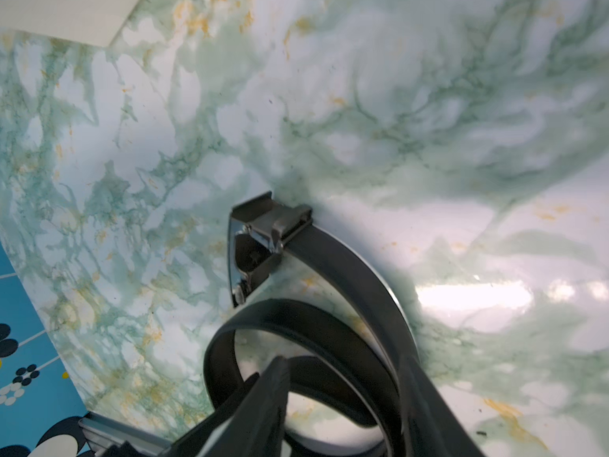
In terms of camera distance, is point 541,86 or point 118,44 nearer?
point 541,86

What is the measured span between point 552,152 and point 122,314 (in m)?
0.419

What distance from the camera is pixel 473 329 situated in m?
0.143

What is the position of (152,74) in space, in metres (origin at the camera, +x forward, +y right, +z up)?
(0.210, -0.112, 0.108)

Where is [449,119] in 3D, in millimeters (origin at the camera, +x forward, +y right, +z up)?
(121, 72, 50)

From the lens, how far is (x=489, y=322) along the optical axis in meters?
0.138

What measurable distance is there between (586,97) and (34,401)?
2.603 feet

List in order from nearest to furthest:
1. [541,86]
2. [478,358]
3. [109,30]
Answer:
[541,86], [478,358], [109,30]

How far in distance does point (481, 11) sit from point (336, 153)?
0.089m

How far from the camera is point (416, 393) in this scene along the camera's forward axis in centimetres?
7.1

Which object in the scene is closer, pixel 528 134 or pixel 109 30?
pixel 528 134

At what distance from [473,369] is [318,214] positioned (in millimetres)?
128

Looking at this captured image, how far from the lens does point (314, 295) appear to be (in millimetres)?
192

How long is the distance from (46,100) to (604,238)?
1.457ft

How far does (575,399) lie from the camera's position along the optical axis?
0.415 ft

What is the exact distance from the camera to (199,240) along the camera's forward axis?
238 millimetres

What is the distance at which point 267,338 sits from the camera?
230 mm

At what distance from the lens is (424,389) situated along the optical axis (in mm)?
71

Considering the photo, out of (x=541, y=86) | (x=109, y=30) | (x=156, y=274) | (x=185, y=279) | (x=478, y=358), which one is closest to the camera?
(x=541, y=86)

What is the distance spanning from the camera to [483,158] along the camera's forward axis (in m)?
0.118

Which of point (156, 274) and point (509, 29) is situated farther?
point (156, 274)

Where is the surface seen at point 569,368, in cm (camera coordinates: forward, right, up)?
(12.4, 13.8, -6.9)

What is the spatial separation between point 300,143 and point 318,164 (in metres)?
0.016
